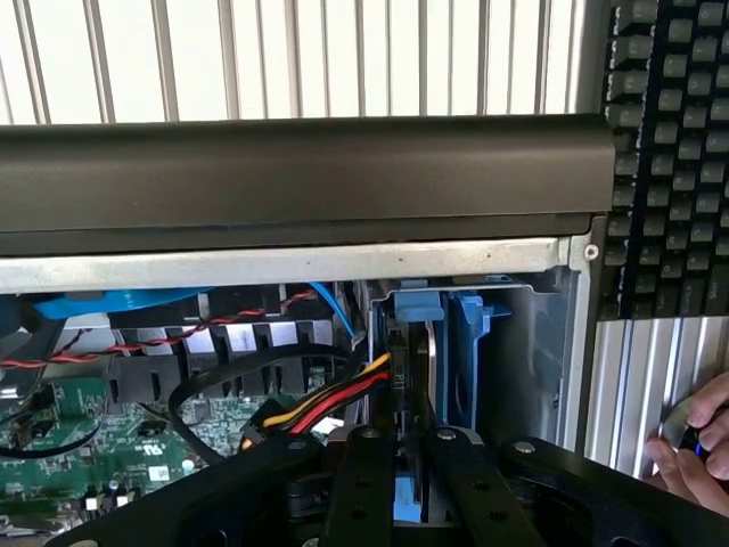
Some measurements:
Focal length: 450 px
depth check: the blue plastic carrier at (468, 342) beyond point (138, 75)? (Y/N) N
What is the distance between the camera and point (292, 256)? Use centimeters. I'd estimate 13.7 centimeters.
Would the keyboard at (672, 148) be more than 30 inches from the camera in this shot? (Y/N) N
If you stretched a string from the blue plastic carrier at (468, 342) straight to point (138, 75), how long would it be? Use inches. Approximately 10.3 inches.
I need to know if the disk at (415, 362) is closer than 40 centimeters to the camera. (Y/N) Y
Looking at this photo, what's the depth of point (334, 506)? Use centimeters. 7.6 centimeters from the camera.
